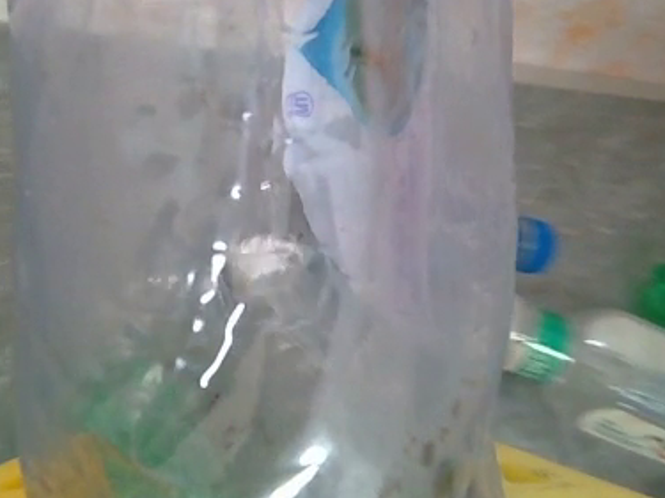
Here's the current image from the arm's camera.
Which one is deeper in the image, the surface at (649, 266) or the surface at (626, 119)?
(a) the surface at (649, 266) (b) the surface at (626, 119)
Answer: b
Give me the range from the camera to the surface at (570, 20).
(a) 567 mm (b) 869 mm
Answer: a
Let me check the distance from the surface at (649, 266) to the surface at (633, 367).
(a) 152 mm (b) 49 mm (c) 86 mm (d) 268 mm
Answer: a
